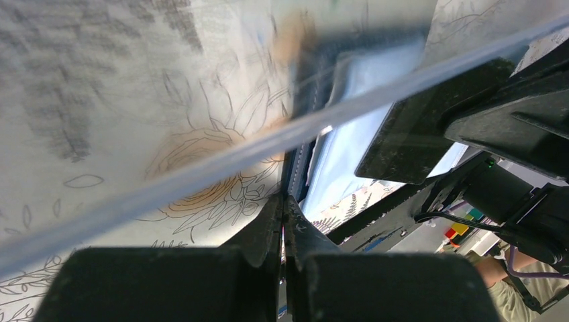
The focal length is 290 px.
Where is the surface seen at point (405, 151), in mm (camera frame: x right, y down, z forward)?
(73, -8, 175)

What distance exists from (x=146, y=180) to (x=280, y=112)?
5.4cm

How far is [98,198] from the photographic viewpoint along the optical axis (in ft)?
0.295

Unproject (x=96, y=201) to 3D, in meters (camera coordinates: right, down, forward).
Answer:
(-0.059, 0.012, 0.090)

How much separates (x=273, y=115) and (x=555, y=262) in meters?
0.370

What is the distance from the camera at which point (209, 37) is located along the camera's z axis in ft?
0.262

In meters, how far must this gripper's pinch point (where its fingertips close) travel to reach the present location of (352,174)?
0.056

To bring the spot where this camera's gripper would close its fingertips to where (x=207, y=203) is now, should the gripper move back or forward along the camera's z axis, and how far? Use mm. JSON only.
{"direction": "back", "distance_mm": 28}

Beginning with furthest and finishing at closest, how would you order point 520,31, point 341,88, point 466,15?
1. point 520,31
2. point 466,15
3. point 341,88

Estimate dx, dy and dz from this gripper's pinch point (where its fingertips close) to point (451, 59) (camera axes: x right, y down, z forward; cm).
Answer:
(9.5, -7.8, 1.1)

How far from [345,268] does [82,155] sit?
80mm

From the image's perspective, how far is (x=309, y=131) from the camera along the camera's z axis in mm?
131

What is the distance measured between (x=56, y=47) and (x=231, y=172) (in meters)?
0.069

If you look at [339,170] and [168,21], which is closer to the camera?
[168,21]

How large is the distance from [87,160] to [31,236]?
3.0 centimetres

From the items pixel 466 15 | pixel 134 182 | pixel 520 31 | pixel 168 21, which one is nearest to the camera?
pixel 168 21

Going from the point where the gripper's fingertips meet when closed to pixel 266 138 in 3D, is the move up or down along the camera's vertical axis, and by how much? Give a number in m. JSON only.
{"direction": "up", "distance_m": 0.029}

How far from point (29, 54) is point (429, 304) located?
0.276 feet

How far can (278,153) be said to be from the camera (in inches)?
5.06

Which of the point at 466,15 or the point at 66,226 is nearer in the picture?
the point at 66,226

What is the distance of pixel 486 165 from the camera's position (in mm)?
368

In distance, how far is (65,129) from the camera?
0.238ft

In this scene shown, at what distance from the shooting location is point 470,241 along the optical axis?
4.065ft

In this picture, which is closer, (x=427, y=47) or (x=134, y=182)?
(x=134, y=182)

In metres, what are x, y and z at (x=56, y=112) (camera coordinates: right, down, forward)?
(-0.056, -0.013, 0.069)

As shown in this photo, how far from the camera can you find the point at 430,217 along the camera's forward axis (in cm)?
37.9

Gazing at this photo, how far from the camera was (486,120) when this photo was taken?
156mm
